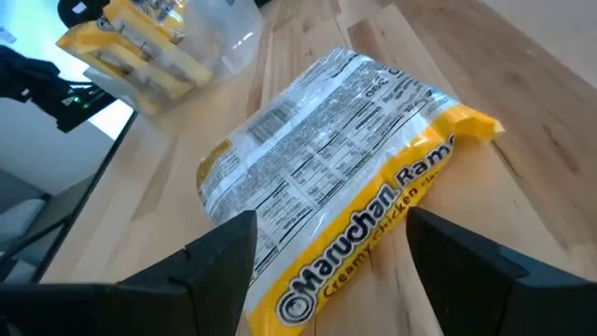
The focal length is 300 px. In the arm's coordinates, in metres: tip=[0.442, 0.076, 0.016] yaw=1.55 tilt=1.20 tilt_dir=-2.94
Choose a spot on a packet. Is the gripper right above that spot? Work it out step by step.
Packet: pixel (327, 177)
Where the gripper would land: (342, 231)
Offset right in the image ≈ -0.001 m
Offset up in the image ≈ 0.023 m
Image right, in the arm's axes = (cos(yaw), sin(yaw)) = (cos(1.55), sin(1.55)) = (0.021, 1.000)
Image up, in the arm's axes = (-sin(yaw), cos(yaw)) = (-1.000, 0.021)
Move = offset right × image right + offset up × image up = -0.001 × (0.021, 1.000) + 0.023 × (-1.000, 0.021) = (-0.023, -0.001) m
Target = tip + move = (0.442, 0.076) + (-0.023, -0.001) = (0.419, 0.075) m
Distance to move = √((-0.023)² + (-0.001)²) = 0.023 m
Lined up (within 0.02 m)? 0.023 ≥ 0.02, so no
